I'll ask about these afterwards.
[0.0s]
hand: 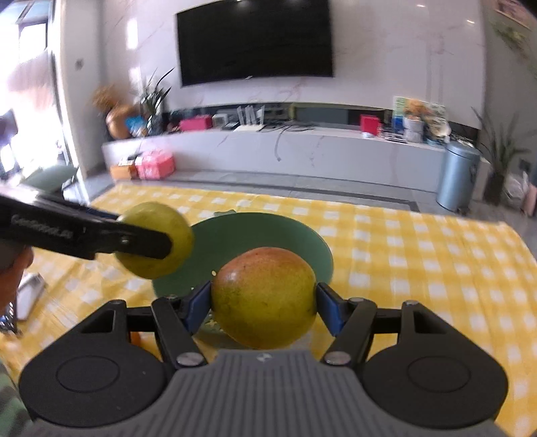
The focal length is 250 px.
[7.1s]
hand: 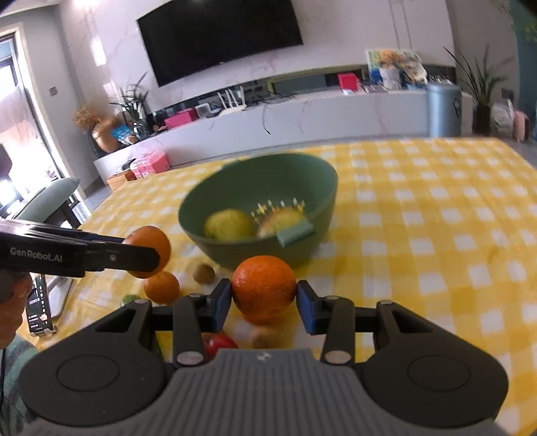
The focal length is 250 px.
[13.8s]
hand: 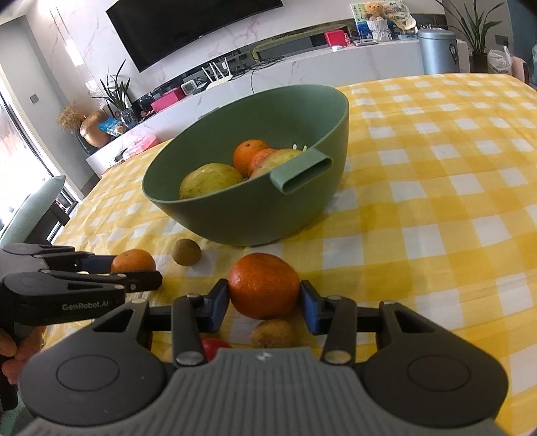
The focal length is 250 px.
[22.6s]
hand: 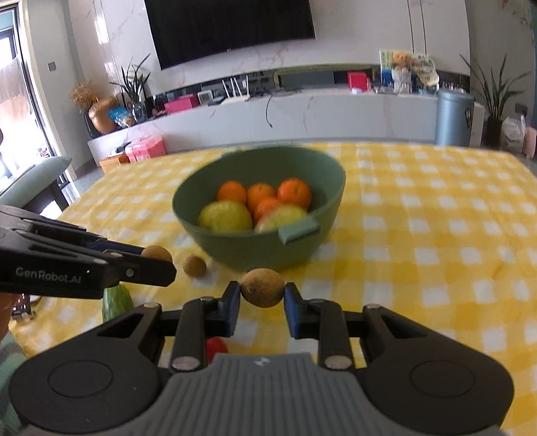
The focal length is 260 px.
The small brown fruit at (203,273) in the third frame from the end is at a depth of 1.0 feet.
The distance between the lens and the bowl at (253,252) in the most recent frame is 0.7 feet.
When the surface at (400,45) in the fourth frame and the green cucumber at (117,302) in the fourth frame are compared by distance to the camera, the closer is the green cucumber at (117,302) in the fourth frame.
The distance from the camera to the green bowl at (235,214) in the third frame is 0.5 feet.
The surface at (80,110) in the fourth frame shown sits 6.6 feet from the camera.
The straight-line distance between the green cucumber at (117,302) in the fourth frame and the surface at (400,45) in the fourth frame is 6.6 feet.
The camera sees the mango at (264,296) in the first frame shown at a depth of 0.4 feet.
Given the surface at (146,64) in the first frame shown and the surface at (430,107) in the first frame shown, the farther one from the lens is the surface at (146,64) in the first frame shown.
